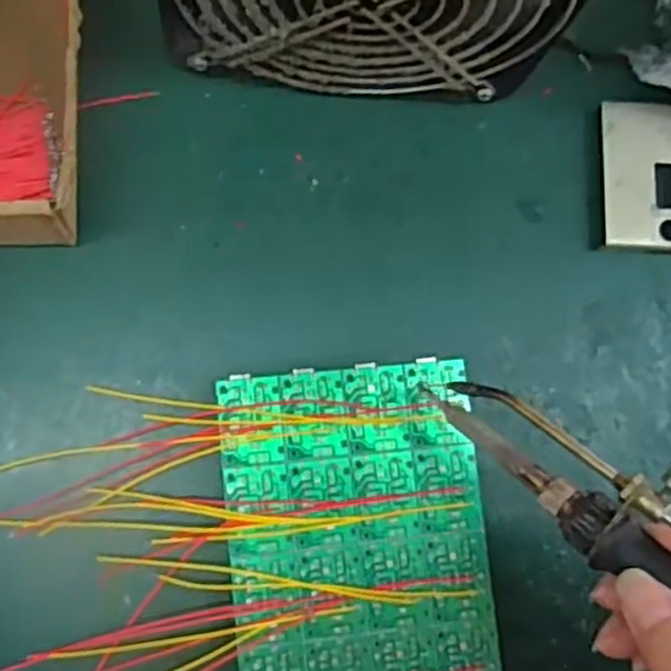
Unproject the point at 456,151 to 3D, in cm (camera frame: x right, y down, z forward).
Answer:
(5.3, -8.1, 35.9)

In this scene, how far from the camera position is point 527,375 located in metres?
0.351

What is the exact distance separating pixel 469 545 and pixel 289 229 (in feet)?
0.494

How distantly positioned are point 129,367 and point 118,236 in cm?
5.5

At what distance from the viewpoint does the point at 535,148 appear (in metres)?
0.365

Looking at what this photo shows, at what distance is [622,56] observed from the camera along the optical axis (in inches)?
14.37

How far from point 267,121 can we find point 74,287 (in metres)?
0.109

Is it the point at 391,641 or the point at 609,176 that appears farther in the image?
the point at 609,176

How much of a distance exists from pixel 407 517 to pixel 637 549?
0.315 feet

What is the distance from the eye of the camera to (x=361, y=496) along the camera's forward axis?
31.9 cm

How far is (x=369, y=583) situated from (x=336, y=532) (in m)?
0.024

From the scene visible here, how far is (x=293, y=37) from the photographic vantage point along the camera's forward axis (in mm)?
303

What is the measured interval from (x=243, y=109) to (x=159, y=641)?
0.222m

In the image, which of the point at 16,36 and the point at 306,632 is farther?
the point at 16,36

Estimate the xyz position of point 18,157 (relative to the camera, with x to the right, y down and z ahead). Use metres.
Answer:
(-0.129, -0.072, 0.322)

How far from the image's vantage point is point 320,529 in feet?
1.032

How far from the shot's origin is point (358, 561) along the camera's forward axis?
0.315m

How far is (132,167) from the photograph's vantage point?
337mm

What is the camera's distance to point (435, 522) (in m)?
0.322

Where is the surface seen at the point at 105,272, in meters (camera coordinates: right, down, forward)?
(-0.096, -0.026, 0.329)
